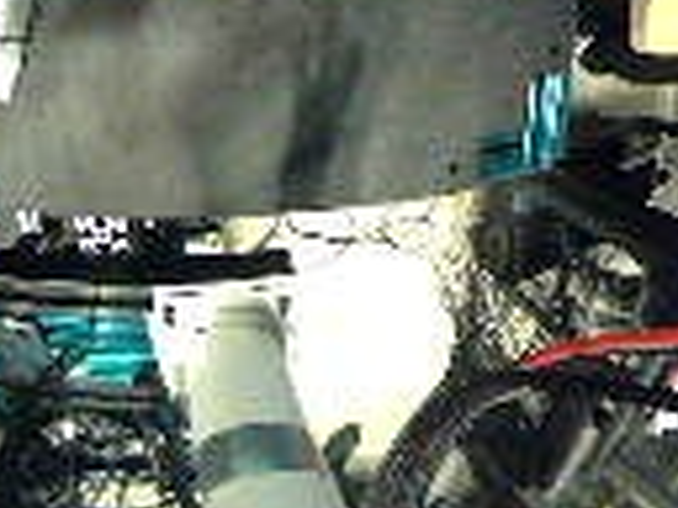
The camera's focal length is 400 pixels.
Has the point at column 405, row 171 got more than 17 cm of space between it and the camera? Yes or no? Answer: Yes.
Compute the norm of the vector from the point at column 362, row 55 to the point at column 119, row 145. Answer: 16.0 cm.
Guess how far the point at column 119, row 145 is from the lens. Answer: 22.2 cm.
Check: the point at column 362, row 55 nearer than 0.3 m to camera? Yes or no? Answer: Yes.
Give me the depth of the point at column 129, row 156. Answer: 22.8 cm.
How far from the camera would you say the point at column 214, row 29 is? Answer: 19.7 cm.
